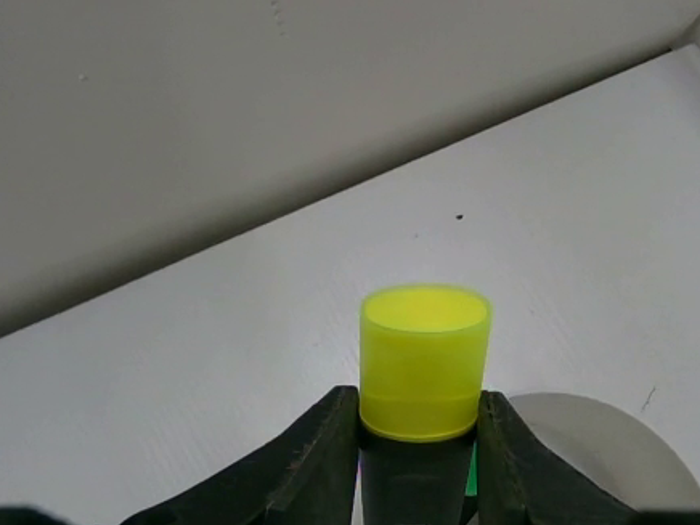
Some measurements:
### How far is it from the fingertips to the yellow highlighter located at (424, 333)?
3.5 cm

